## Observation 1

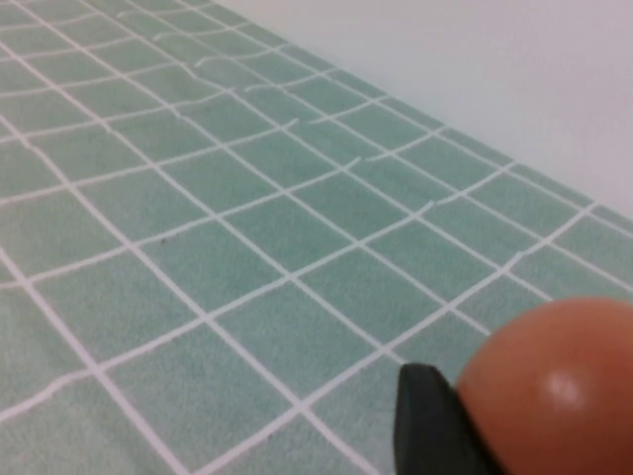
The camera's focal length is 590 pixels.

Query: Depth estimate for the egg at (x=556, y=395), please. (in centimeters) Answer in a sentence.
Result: The egg at (x=556, y=395) sits about 10.0 centimeters away.
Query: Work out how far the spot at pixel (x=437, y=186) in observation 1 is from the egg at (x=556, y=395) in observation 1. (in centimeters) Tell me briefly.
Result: Approximately 21.6 centimeters.
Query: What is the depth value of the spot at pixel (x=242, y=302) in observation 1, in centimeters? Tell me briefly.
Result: Close to 21.9 centimeters.
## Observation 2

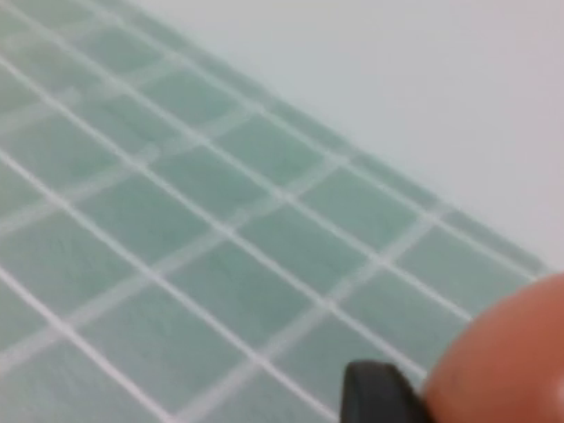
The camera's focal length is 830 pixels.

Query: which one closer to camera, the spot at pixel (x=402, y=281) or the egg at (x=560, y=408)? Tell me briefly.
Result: The egg at (x=560, y=408), I think.
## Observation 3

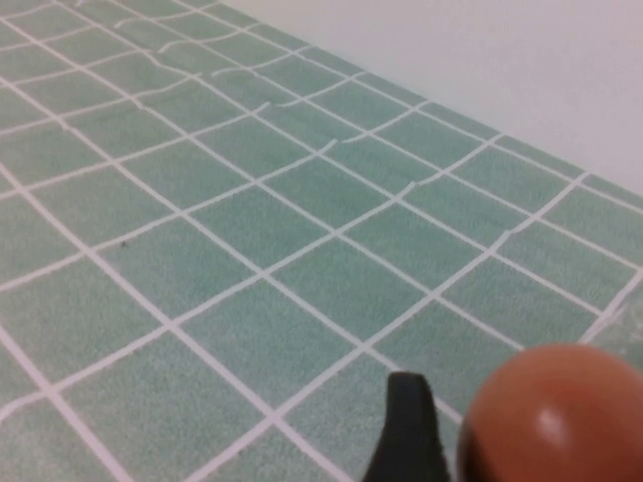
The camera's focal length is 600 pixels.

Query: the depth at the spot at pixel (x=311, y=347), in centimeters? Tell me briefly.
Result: Maybe 19.7 centimeters.
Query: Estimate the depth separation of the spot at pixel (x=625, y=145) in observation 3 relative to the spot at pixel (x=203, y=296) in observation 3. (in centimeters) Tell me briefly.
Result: About 8.1 centimeters.
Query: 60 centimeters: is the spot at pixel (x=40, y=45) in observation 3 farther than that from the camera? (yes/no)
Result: no
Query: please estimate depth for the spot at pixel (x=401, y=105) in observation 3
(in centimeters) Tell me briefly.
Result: About 34.5 centimeters.
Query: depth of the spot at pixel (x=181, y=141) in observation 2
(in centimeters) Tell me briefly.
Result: Estimated at 35.3 centimeters.
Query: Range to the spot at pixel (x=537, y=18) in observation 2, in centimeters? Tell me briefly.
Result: Looks like 33.2 centimeters.
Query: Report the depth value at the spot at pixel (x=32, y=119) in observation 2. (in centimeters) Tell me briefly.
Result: 33.6 centimeters, roughly.
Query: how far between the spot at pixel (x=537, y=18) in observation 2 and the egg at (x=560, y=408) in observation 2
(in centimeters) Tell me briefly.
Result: Roughly 25.8 centimeters in a straight line.
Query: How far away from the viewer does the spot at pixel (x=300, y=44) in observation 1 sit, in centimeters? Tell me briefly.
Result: 43.7 centimeters, roughly.
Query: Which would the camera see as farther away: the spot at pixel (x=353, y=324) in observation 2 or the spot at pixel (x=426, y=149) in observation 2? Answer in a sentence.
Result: My answer is the spot at pixel (x=426, y=149) in observation 2.
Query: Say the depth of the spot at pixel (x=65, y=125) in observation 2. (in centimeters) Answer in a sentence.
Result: It's roughly 34.0 centimeters from the lens.
